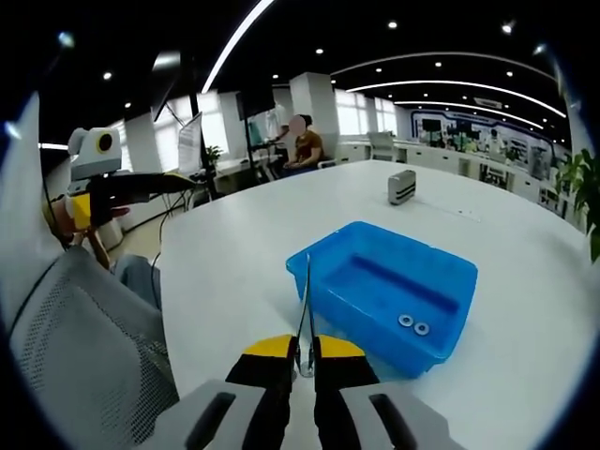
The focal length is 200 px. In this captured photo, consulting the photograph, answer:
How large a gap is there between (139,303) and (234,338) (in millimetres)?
144

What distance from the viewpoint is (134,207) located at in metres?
3.00

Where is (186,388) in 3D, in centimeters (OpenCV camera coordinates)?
(-10.7, 13.7, 11.9)

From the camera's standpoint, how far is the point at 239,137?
391.3 cm

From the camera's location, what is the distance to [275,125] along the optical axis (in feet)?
7.04

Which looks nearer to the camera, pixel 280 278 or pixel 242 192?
pixel 280 278

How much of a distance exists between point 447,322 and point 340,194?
0.44m

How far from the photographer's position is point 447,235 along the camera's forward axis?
286mm

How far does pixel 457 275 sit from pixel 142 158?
4635mm

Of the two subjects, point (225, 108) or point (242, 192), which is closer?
point (242, 192)

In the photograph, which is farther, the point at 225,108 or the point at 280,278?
the point at 225,108

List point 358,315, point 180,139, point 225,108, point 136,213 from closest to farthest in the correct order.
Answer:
point 358,315, point 180,139, point 136,213, point 225,108

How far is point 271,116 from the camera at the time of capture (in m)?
2.09

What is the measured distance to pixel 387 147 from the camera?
2447 millimetres

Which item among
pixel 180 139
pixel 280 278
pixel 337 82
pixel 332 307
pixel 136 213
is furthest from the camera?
pixel 337 82

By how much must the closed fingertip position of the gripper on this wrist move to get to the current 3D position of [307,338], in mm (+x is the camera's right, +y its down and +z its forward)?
(1, 32, 46)

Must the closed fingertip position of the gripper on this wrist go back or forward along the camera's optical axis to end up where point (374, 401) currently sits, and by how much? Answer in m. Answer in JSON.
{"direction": "back", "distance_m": 0.080}

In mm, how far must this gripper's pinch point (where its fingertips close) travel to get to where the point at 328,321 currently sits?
62

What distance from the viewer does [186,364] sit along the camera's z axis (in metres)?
0.14

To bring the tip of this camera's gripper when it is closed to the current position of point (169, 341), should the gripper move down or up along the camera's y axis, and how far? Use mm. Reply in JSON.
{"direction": "down", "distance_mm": 54}

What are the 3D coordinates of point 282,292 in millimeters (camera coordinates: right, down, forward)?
(-24, 63, 228)

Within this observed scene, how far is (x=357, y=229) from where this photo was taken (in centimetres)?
24.4

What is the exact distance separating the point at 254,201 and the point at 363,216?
33.4cm

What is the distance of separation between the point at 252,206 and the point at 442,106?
7.05 meters

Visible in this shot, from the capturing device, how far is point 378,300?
19.7cm

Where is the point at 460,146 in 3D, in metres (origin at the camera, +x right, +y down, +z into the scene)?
(4.000, -2.353, 3.392)

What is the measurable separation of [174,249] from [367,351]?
403mm
